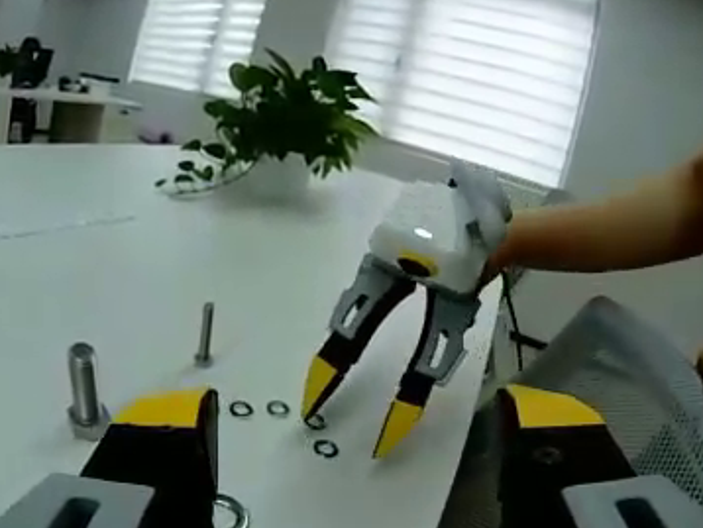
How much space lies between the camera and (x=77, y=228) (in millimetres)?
513

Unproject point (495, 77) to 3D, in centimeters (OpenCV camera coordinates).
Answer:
(87.0, -108.6, 219.3)

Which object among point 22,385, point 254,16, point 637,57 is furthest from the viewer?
point 254,16

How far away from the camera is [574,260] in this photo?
1.033 feet

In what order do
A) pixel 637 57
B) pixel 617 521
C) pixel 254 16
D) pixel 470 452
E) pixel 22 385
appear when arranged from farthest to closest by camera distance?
pixel 254 16, pixel 637 57, pixel 470 452, pixel 22 385, pixel 617 521

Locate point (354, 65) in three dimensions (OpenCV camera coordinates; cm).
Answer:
(2.4, -130.8, 254.0)

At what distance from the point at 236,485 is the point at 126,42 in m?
4.651

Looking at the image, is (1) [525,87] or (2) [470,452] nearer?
(2) [470,452]

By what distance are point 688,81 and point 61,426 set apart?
2797mm

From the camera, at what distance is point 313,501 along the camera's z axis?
243 mm

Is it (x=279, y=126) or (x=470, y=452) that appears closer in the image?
(x=470, y=452)

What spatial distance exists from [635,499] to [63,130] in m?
3.240

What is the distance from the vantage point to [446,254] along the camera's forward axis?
23.5cm

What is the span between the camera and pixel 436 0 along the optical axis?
2224 mm

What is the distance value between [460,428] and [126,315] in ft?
1.104

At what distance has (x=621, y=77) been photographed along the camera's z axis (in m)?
1.834

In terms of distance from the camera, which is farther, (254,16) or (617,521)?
(254,16)

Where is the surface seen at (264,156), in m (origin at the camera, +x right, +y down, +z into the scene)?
(-0.219, -0.268, 1.002)

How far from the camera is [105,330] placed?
1.100 ft

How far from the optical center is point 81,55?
12.569 feet

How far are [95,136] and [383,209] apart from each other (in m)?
2.237

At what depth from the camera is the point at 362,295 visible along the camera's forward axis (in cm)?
30.2

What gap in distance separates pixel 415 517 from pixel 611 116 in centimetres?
239.6
